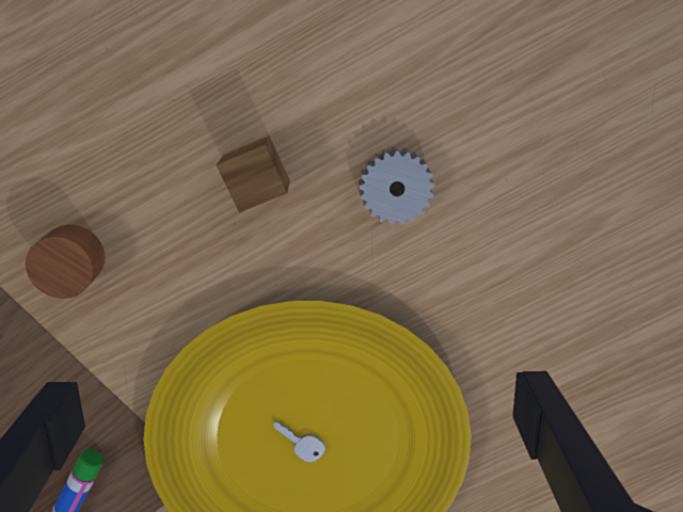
- Which is nearer to us in this shot, the block near column 254, row 174 or the key near column 303, row 443?
= block
- Which is nearer to us in this shot, the surface at column 256, row 509 or the gear near column 402, row 197?
= gear near column 402, row 197
- Which is nearer to us in this shot, the surface at column 404, row 91 or the plate near column 316, row 388?
= surface at column 404, row 91
- Please report the distance between the lens and the cylinder near column 65, row 261. [inches] No need to be exact.
= 15
- Ranking the surface at column 190, row 404 and the surface at column 632, row 9 by distance from the camera, which comes out farther?
= surface at column 190, row 404
